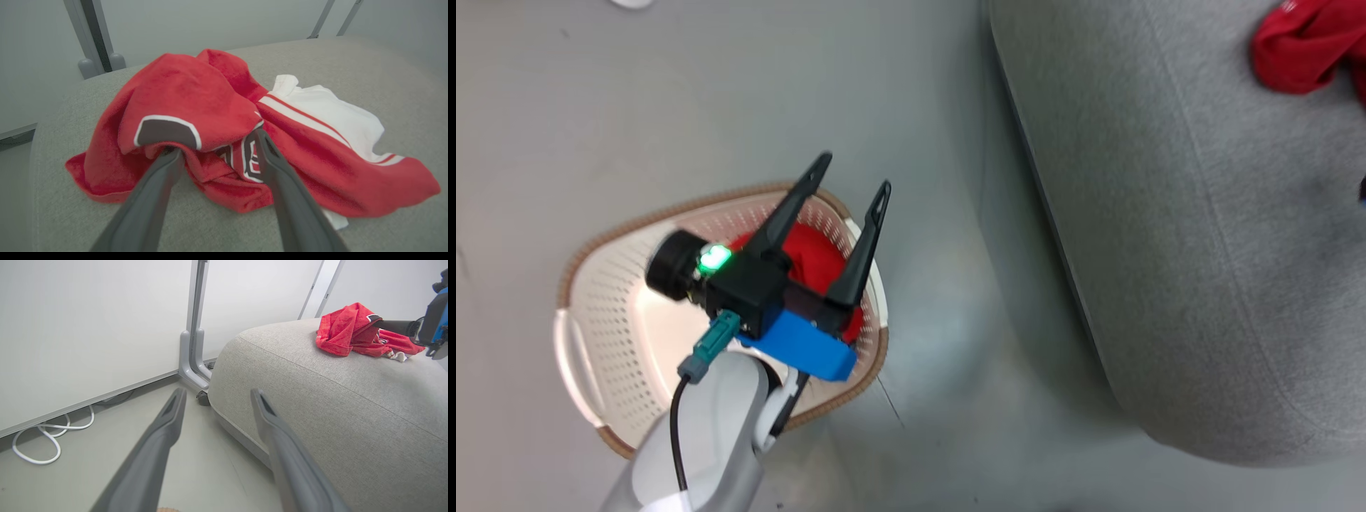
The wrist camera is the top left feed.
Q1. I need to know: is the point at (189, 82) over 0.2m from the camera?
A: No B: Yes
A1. A

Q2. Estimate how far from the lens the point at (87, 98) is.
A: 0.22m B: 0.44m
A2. A

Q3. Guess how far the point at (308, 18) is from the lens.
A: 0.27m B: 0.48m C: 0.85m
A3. C

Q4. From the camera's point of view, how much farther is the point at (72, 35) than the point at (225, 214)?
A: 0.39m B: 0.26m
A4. B

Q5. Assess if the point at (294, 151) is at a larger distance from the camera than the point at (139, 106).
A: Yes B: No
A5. A

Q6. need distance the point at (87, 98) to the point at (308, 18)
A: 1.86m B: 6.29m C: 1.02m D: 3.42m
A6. C

